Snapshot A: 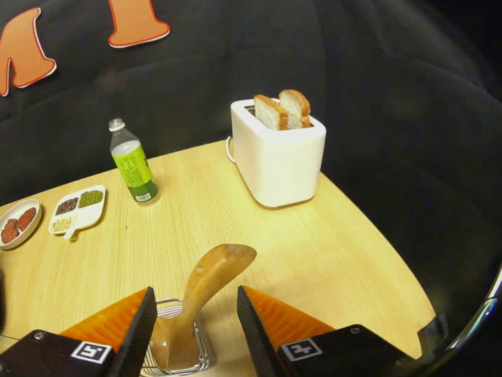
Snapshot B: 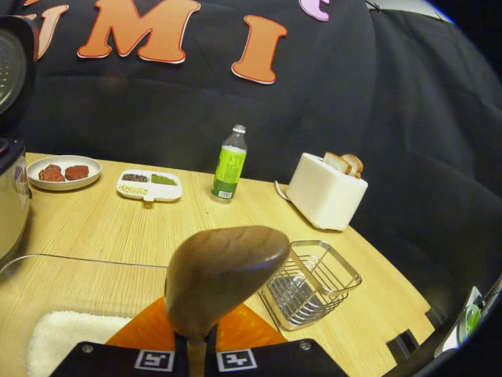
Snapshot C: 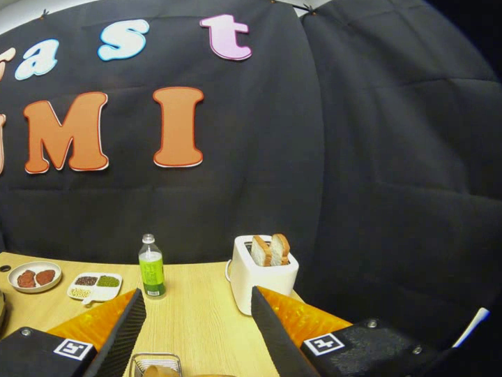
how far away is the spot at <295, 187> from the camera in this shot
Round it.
About 85 centimetres.
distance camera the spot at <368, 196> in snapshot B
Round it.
About 88 centimetres.
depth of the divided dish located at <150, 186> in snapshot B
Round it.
About 50 centimetres.
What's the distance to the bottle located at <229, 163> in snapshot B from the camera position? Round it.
About 52 centimetres.
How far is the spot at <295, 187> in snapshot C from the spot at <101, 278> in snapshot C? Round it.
About 78 centimetres.
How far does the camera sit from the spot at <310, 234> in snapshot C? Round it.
About 91 centimetres.
